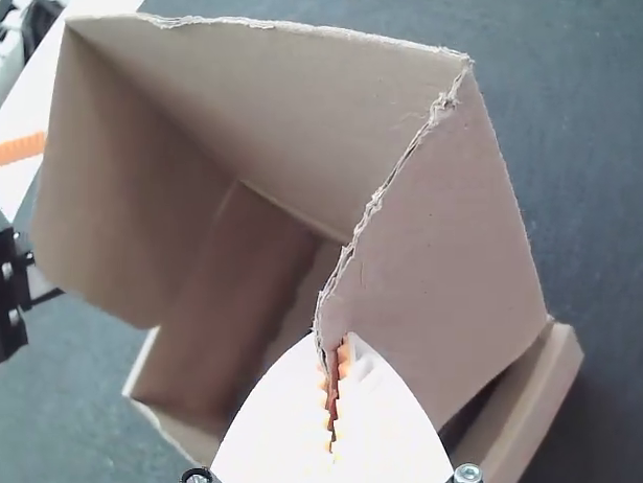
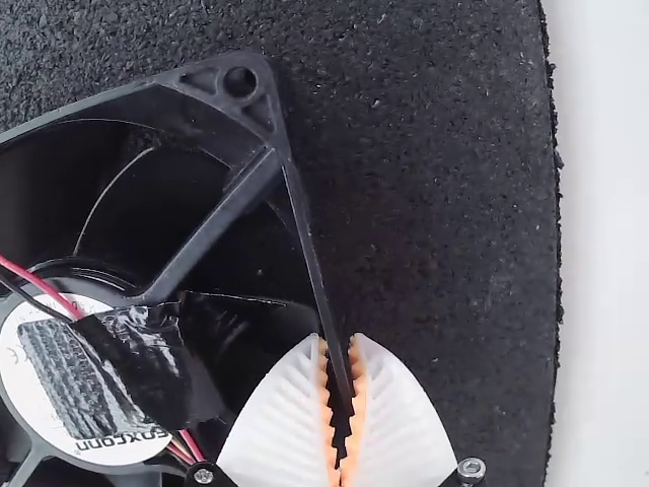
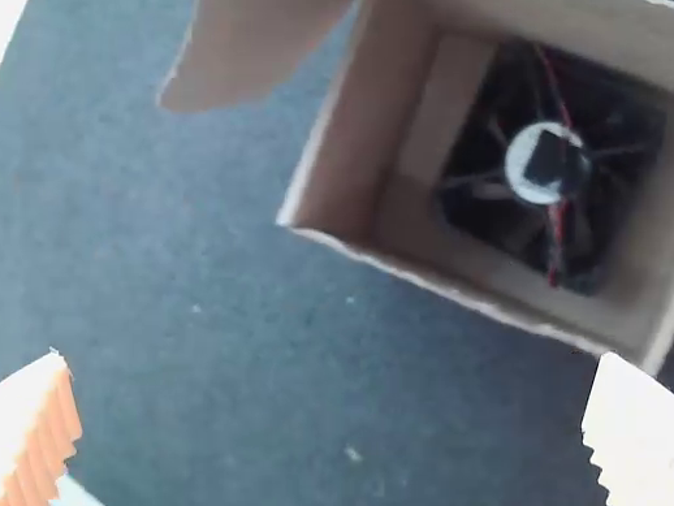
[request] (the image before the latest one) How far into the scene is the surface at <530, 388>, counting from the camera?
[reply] approx. 146 mm
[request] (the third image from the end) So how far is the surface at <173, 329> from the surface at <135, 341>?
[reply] approx. 125 mm
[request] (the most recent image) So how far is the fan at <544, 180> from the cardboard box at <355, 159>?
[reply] approx. 89 mm
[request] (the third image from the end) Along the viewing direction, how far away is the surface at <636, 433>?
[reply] approx. 231 mm
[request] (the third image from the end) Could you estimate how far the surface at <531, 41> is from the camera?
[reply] approx. 348 mm
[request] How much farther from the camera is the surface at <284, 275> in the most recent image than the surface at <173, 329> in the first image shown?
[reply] 119 mm
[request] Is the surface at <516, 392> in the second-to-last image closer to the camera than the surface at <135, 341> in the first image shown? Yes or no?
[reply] yes
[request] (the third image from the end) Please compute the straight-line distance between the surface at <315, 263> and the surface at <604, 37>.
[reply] approx. 251 mm
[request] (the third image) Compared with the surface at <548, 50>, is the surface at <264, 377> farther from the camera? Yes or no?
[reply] yes
